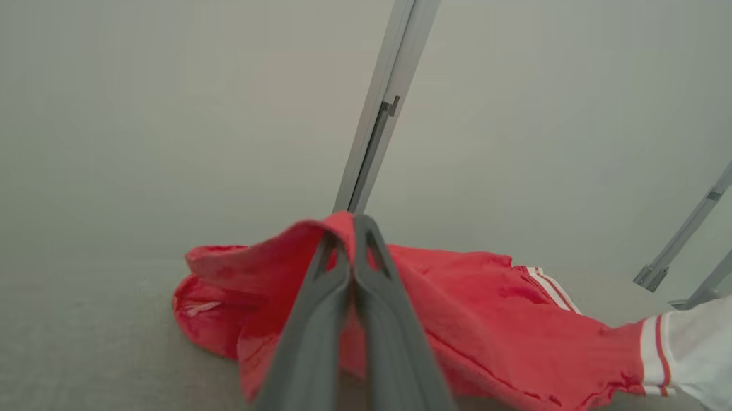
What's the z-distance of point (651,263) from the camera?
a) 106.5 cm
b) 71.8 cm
a)
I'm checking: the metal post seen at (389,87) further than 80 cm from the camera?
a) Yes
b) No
b)
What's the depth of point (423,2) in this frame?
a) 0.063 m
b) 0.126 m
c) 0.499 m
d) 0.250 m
c)
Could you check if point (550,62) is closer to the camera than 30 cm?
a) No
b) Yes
a)
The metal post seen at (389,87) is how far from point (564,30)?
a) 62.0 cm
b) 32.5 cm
b)
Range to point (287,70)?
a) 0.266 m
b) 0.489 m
b)
